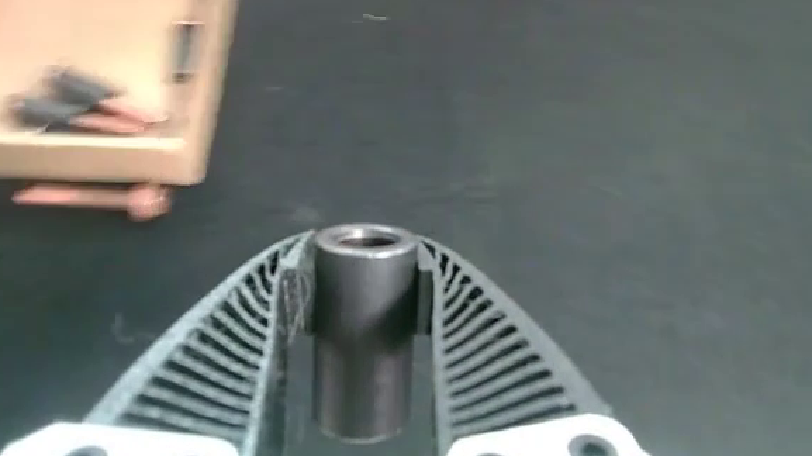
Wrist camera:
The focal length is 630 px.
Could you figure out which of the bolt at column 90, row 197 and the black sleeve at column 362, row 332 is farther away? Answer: The bolt.
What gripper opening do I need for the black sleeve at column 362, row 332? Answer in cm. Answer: 2.1 cm.
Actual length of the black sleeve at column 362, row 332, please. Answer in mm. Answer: 42 mm.
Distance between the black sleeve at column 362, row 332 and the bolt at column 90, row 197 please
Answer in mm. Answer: 273 mm.
